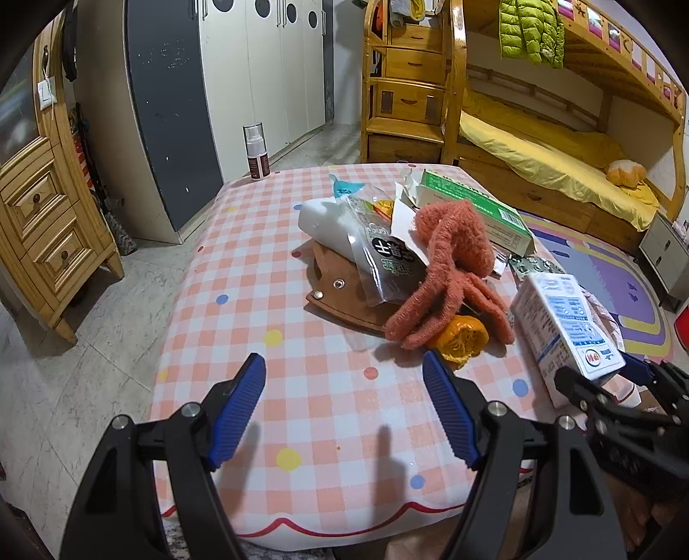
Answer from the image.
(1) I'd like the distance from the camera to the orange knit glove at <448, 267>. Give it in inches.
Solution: 6.1 inches or so.
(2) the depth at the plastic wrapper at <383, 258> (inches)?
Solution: Around 7.0 inches.
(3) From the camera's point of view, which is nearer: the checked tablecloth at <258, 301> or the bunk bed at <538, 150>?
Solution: The checked tablecloth, it seems.
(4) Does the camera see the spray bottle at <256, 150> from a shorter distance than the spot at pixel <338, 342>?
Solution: No.
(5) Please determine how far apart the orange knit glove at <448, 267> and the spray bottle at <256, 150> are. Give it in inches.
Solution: Somewhere around 13.9 inches.
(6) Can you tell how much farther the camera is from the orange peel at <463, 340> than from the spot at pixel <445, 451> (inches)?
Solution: It's 1.4 inches deeper.
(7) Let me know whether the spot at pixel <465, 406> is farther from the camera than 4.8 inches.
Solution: No.
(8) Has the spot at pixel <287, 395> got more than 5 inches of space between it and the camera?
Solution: Yes.
